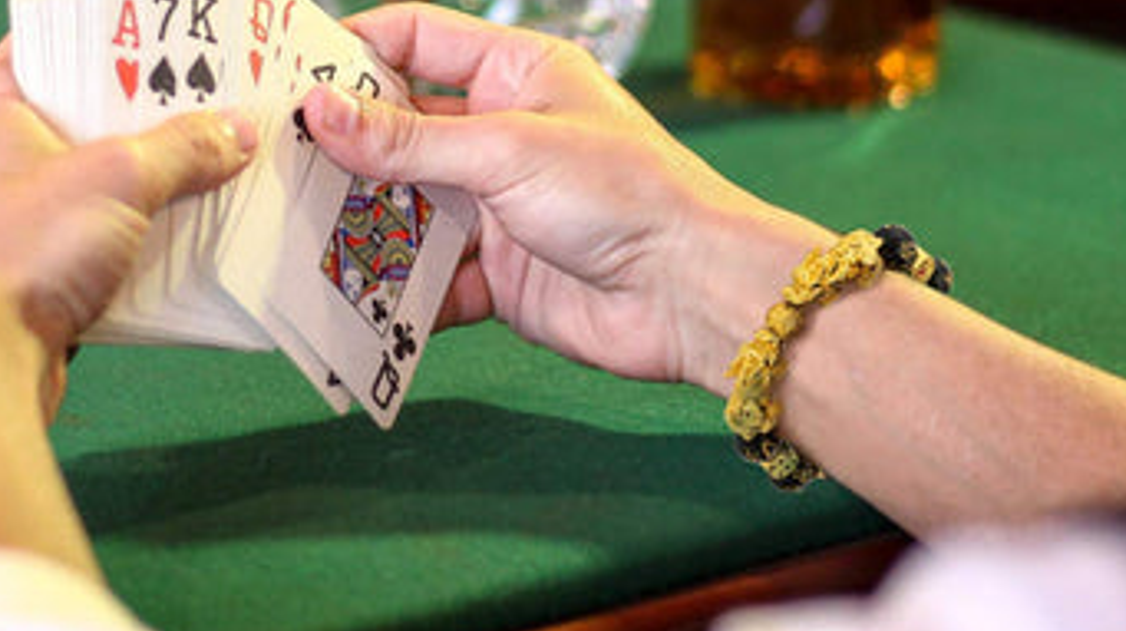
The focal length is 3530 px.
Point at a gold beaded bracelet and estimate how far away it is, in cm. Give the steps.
Pixel: (790, 318)
Opposite edges: (741, 454), (889, 226)
Size in pixels = √((889 − 741)² + (454 − 226)²) = 272 px
Physical size ≈ 6.7 cm
Distance from the camera = focal length × physical size / size in pixels = 3530 × 6.7 / 272 = 87.0 cm
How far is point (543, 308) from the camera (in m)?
0.92
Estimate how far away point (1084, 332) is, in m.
0.95
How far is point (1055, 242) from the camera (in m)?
1.04
